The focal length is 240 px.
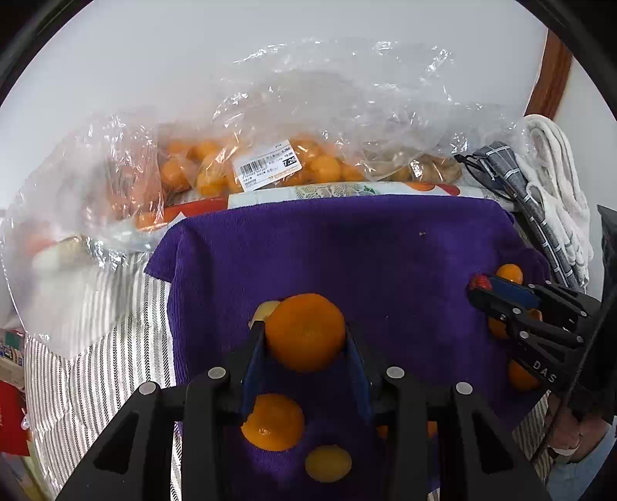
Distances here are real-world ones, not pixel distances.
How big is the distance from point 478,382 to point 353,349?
5.34 inches

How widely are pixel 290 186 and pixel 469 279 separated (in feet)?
0.60

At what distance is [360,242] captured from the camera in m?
0.19

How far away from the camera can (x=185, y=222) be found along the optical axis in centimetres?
14.8

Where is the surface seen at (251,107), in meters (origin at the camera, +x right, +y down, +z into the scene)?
(-0.050, -0.147, 0.180)

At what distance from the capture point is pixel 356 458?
0.354 ft

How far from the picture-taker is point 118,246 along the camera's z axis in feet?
0.49

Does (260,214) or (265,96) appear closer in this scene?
(260,214)

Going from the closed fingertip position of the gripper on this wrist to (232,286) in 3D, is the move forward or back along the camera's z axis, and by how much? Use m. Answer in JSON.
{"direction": "forward", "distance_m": 0.024}

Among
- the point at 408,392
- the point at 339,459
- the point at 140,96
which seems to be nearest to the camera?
the point at 408,392

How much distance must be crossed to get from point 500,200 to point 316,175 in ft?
0.86

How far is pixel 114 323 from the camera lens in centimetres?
14.1

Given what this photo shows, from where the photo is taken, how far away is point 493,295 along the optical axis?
0.14m

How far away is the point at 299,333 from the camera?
10.5cm

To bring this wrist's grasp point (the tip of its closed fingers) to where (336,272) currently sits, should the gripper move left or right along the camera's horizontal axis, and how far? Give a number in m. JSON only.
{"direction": "right", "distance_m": 0.024}

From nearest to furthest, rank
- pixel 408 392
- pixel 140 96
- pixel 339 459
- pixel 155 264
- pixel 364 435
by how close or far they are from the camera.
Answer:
pixel 408 392
pixel 339 459
pixel 364 435
pixel 155 264
pixel 140 96

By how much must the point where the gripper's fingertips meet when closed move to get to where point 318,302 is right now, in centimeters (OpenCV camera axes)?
(0.7, -1.7, -1.4)

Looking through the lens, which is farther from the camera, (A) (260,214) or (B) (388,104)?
(B) (388,104)

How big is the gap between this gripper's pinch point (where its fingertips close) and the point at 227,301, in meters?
0.06

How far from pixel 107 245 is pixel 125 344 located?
0.08 metres

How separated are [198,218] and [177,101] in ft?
0.53

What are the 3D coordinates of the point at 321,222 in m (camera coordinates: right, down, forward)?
(0.012, -0.033, 0.175)

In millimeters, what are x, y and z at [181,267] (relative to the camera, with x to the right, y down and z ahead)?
(-76, 0, 132)

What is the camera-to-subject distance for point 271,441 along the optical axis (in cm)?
9.4

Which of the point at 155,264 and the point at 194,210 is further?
the point at 194,210

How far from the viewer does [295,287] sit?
166mm

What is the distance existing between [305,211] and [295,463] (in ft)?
0.55
